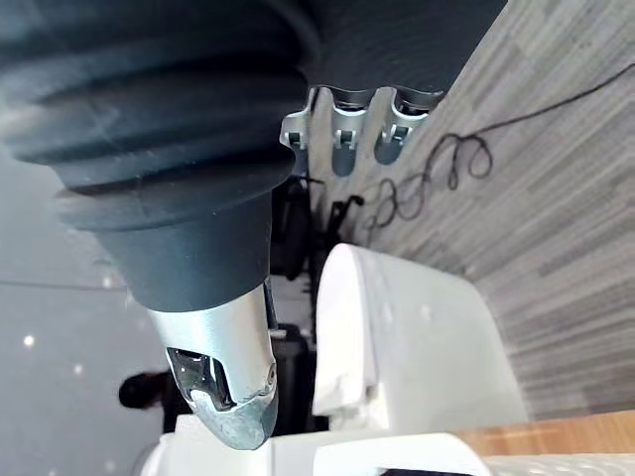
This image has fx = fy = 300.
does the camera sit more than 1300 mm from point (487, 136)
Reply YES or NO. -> NO
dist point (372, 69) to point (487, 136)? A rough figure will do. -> My estimate is 998 mm.
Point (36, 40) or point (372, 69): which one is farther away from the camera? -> That's point (372, 69).
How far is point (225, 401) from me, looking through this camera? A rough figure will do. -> Its depth is about 78 mm.
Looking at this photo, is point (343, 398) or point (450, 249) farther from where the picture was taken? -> Point (450, 249).
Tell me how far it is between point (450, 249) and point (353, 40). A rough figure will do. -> Around 1067 mm.
